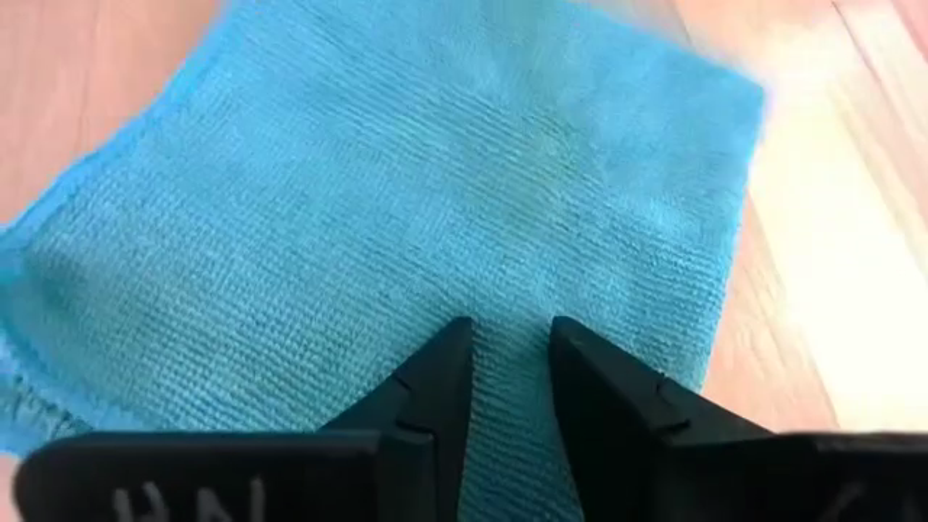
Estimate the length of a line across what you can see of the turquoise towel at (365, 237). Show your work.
Real size ~ 17.4 cm
Endpoints: (52, 191), (723, 290)
Size in pixels = sqrt((723 - 52)**2 + (290 - 191)**2) = 678 px
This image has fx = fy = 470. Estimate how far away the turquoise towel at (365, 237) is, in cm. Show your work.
Depth = focal length * real size / size in pixels = 470 * 17.4 / 678 = 12.1 cm
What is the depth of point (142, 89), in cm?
13.2
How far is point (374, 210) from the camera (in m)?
0.121
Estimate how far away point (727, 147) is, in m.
0.148
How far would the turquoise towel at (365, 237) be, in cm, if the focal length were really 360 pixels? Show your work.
Depth = focal length * real size / size in pixels = 360 * 17.4 / 678 = 9.2 cm
